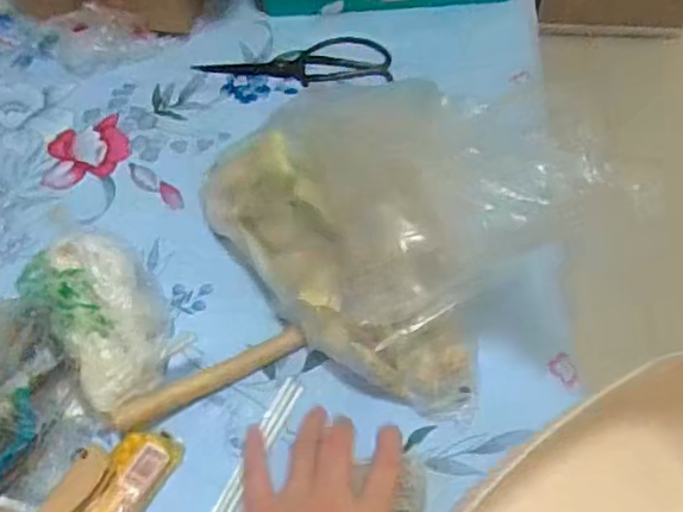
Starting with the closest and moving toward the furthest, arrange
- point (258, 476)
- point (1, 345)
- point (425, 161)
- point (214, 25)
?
point (258, 476), point (1, 345), point (425, 161), point (214, 25)

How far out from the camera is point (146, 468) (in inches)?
19.46

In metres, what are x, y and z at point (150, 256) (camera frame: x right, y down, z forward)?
(-0.164, 0.001, 0.614)

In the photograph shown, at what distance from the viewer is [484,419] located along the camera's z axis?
1.755 ft

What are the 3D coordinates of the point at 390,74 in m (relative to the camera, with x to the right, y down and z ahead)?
(0.051, -0.187, 0.737)

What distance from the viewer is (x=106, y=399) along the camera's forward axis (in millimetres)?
510

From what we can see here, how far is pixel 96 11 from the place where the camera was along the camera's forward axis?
73.9 cm

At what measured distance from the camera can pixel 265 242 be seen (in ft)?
1.888

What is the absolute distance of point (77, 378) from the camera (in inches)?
20.36

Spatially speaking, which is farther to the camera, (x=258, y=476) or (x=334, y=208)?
(x=334, y=208)

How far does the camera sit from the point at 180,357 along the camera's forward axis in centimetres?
56.0

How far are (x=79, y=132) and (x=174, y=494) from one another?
36.9cm

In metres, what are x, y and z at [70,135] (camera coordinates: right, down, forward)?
(-0.263, -0.117, 0.693)

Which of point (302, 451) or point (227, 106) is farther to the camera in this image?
point (227, 106)

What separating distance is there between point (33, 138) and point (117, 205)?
4.81 inches

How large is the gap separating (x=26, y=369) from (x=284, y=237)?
0.212 meters

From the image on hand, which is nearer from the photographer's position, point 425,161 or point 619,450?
point 619,450

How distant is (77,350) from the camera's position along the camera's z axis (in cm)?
51.6

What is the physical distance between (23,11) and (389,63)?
16.02 inches

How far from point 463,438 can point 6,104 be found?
1.792 feet

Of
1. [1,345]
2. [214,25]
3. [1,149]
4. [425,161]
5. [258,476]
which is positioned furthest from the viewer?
[214,25]

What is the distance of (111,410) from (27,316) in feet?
0.310

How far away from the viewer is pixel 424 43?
2.451 ft
